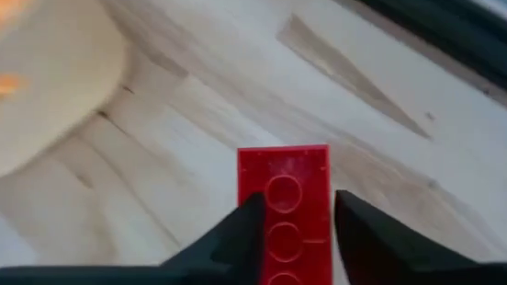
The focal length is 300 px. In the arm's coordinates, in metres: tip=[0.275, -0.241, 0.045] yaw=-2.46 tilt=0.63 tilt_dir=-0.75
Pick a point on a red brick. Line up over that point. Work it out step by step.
Red brick: at (286, 217)
Spot straight below the gripper: (301, 205)
Offset right in the image ≈ -0.005 m
Offset up in the image ≈ -0.005 m
Image right, in the arm's axes = (cos(yaw), sin(yaw)) = (cos(-2.46), sin(-2.46)) = (-0.777, -0.630)
Image up, in the arm's axes = (-sin(yaw), cos(yaw)) = (0.630, -0.777)
Move = offset right × image right + offset up × image up = -0.005 × (-0.777, -0.630) + (-0.005) × (0.630, -0.777) = (0.001, 0.007) m
Target = tip + move = (0.275, -0.241) + (0.001, 0.007) = (0.276, -0.234) m
Distance to move = √(0.001² + 0.007²) = 0.007 m
Lined up before the move (within 0.02 m)? 0.007 < 0.02, so yes
